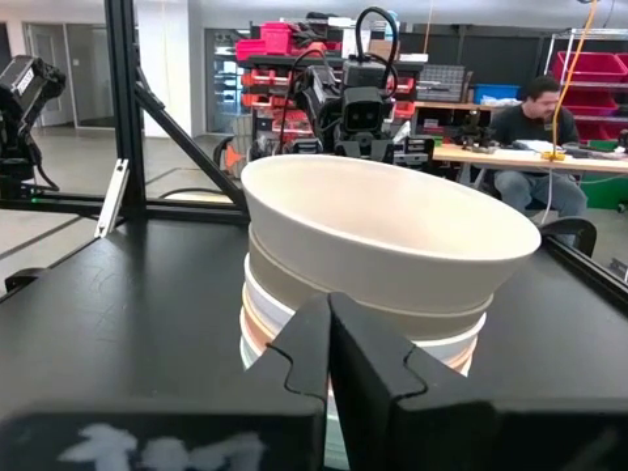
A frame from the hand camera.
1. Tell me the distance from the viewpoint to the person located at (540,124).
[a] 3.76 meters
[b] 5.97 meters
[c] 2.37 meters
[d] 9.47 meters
c
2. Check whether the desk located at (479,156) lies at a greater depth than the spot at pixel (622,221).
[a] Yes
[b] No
b
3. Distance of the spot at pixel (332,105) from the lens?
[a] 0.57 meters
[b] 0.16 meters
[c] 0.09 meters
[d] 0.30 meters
a
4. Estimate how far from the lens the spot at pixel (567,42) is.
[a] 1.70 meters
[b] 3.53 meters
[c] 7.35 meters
b
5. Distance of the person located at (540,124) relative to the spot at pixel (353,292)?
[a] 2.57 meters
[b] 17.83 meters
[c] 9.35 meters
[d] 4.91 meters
a
